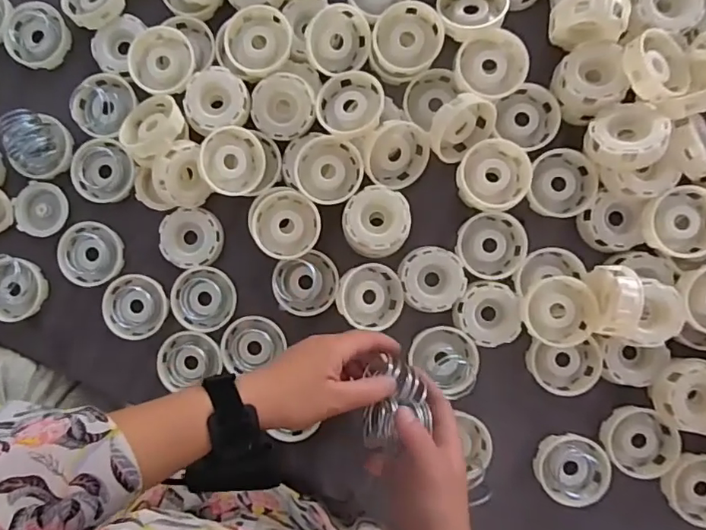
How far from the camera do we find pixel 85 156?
52.2 cm

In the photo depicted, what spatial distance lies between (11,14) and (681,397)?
77.5cm

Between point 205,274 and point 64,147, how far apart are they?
0.673ft

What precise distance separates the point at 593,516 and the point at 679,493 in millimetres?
80

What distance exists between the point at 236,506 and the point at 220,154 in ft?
1.057

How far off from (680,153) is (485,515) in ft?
1.304

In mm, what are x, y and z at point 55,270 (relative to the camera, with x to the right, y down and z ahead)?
(-327, 6, 531)

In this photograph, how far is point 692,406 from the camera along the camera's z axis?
546 millimetres

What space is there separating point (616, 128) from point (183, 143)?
1.354ft

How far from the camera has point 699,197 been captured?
54.8cm

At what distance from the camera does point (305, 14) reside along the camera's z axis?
0.532 meters

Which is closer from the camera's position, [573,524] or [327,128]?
[327,128]

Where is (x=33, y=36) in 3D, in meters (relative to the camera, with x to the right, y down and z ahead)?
(-0.348, -0.249, 0.524)

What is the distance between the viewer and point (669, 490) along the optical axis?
565 millimetres

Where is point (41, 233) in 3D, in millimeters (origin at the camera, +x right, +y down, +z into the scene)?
(-338, -34, 523)

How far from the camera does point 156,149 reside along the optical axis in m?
0.493

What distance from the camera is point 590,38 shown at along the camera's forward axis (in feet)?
1.772

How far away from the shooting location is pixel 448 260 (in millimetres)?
530

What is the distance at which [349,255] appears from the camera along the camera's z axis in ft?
1.752

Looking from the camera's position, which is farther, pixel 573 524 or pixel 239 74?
pixel 573 524

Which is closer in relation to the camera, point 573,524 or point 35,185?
point 35,185
